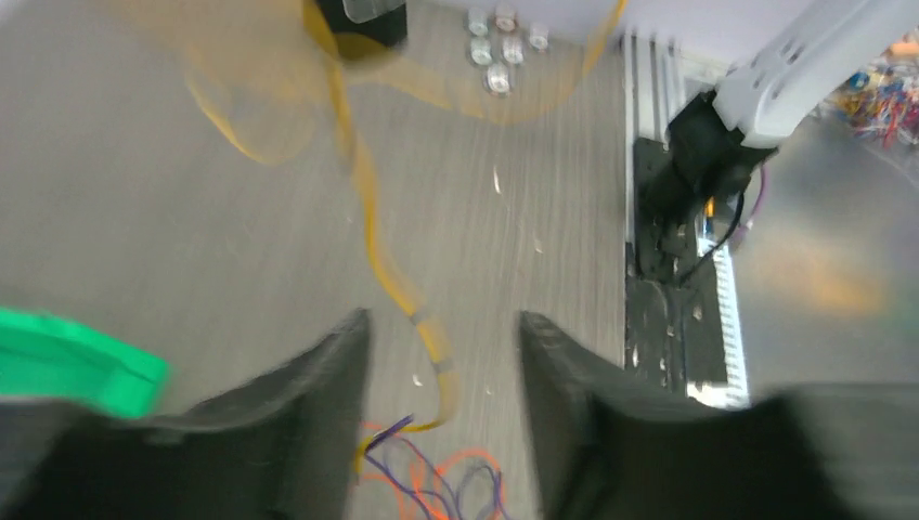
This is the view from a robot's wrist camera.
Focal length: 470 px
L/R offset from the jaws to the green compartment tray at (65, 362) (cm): left 29
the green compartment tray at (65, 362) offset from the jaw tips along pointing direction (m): 0.08
